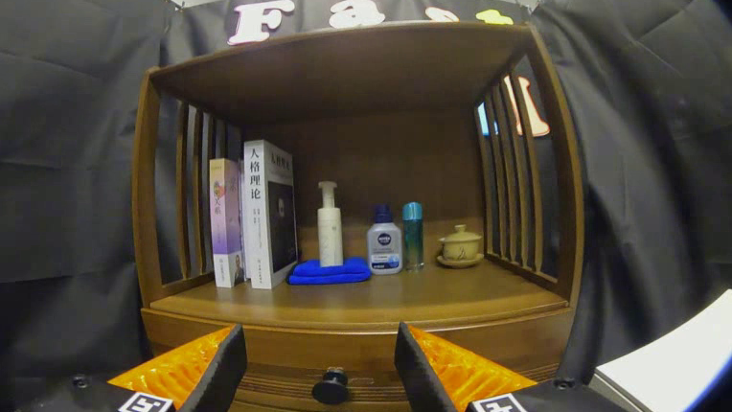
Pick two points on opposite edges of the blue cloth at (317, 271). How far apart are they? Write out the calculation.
Physical size ≈ 13.0 cm
Edges: (290, 274), (368, 268)
Size in the image = √((368 - 290)² + (274 - 268)²) = 78 px
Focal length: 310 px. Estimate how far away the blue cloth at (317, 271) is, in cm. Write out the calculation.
Depth = focal length × physical size / size in the image = 310 × 13.0 / 78 = 51.7 cm
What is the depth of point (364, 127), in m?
0.676
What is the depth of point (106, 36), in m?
0.803
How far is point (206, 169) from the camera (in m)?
0.539
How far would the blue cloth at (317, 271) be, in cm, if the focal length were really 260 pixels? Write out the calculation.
Depth = focal length × physical size / size in the image = 260 × 13.0 / 78 = 43.3 cm
